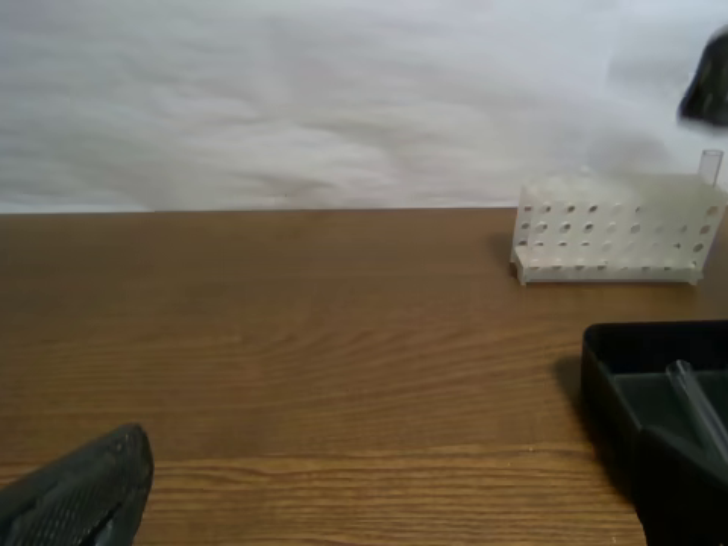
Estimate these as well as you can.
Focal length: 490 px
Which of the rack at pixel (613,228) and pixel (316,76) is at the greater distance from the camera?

pixel (316,76)

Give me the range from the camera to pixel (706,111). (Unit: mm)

around 315 millimeters

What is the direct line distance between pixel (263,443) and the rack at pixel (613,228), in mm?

around 358 millimeters

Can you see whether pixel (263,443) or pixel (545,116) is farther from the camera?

pixel (545,116)

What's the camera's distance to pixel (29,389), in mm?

around 369 millimeters

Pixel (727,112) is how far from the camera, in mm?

around 311 millimeters

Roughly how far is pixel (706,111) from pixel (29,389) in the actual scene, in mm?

around 514 millimeters

